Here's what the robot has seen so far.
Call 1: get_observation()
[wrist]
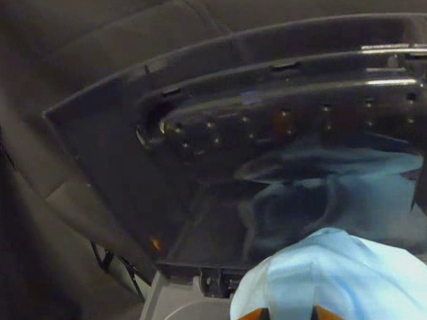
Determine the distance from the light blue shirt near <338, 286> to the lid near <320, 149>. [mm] ~88 millimeters
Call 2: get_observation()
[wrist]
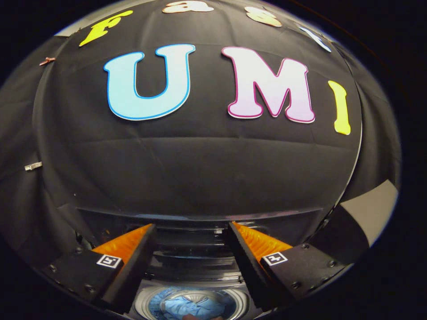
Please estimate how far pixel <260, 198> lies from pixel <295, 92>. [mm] ~474 millimeters
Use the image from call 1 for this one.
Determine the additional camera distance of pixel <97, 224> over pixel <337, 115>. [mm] ~760 millimeters
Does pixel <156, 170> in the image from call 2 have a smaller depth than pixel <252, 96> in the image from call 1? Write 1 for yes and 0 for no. 0
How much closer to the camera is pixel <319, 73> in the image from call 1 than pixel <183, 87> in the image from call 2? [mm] 243 millimeters
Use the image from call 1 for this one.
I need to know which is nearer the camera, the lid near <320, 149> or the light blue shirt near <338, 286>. the light blue shirt
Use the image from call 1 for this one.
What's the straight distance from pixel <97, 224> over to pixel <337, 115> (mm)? ~915 millimeters
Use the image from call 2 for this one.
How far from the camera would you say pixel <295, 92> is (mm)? ~414 millimeters
